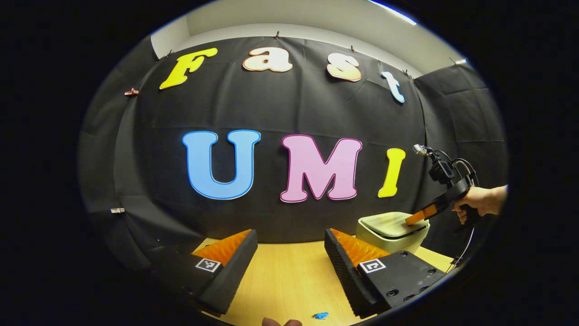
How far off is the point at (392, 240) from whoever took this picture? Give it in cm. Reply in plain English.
Its depth is about 24.6 centimeters.
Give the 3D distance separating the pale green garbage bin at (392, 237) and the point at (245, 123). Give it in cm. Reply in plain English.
My estimate is 66.5 centimeters.
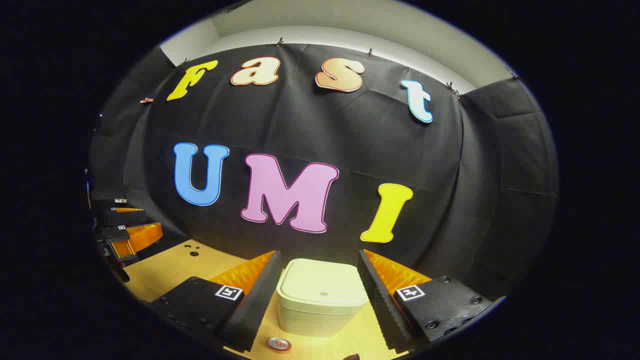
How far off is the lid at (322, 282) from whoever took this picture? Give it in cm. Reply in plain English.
Its depth is about 30.7 centimeters.
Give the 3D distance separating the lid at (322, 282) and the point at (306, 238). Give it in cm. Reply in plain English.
My estimate is 33.6 centimeters.
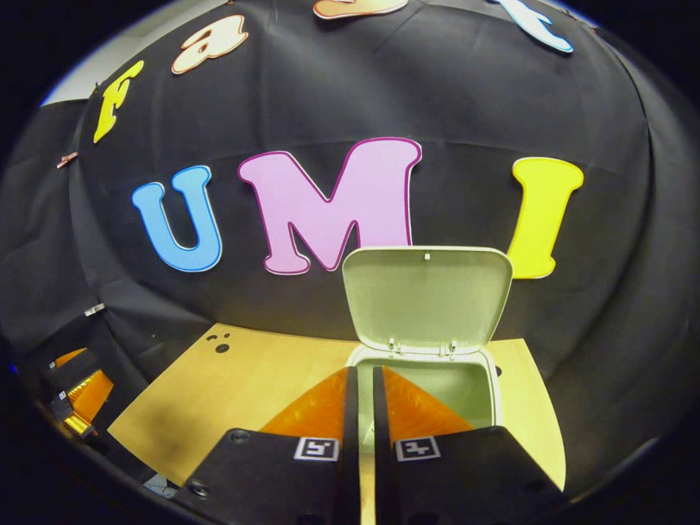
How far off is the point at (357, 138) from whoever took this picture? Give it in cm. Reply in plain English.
Its depth is about 39.8 centimeters.
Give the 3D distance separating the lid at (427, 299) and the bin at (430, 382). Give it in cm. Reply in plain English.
My estimate is 20.8 centimeters.
